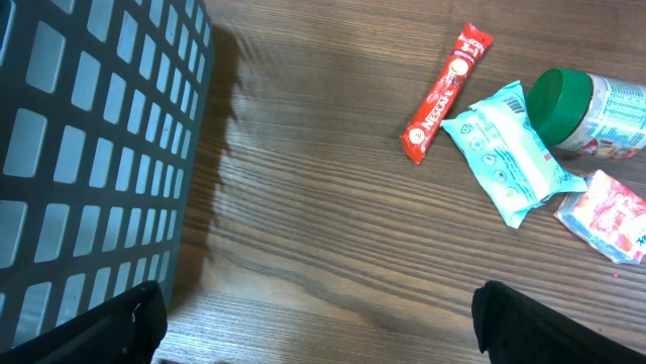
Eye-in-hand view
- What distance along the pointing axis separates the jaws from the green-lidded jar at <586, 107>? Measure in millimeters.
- The remaining forward travel before the fingers are even with the green-lidded jar at <586, 107> is 195 millimeters.
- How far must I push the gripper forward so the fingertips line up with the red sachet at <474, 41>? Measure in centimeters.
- The approach depth from the fingertips to the red sachet at <474, 41> is about 29.2 centimeters.
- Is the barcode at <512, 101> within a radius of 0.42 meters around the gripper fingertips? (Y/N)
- Y
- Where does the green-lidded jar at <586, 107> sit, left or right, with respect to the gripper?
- Aligning the TCP with the green-lidded jar at <586, 107> requires a shift to the right.
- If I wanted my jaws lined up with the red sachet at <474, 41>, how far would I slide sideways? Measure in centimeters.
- The arm's lateral step to align the jaws with the red sachet at <474, 41> is 15.5 centimeters right.
